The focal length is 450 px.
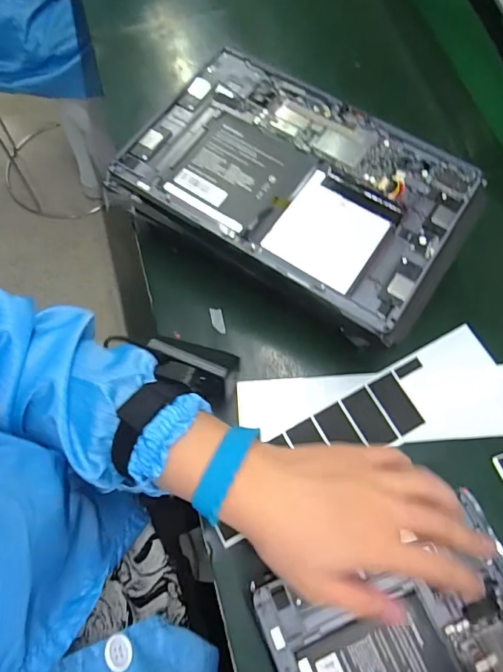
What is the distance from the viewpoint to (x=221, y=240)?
34.2 centimetres

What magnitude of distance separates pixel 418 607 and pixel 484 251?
299 mm

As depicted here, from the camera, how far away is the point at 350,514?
267 mm

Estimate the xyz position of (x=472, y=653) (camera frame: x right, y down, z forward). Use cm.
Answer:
(14.3, 20.4, 28.9)

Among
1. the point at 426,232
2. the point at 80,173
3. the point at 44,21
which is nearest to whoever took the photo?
the point at 426,232

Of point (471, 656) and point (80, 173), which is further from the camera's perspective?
point (80, 173)

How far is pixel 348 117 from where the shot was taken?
380 millimetres

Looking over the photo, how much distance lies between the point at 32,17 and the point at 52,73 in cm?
9.4

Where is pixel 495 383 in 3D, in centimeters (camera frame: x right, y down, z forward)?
(20.8, 4.1, 38.0)

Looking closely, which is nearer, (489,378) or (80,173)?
(489,378)

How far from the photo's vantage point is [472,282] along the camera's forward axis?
1.321ft

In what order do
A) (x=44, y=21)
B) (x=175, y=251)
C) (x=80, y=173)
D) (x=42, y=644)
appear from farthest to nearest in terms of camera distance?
(x=80, y=173)
(x=44, y=21)
(x=175, y=251)
(x=42, y=644)

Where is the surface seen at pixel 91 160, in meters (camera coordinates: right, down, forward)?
(-0.429, -0.471, 1.199)

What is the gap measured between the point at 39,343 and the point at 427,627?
326 mm

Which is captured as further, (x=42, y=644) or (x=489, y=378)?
(x=489, y=378)

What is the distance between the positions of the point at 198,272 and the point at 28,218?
116.1 centimetres

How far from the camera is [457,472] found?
1.162 ft

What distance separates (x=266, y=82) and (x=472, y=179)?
0.19 meters

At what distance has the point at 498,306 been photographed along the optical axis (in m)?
0.40

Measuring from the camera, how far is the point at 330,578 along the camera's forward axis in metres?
0.26

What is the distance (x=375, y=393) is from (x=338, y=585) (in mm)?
160

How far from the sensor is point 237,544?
0.34 meters

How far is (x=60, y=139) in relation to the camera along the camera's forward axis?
1.33 meters
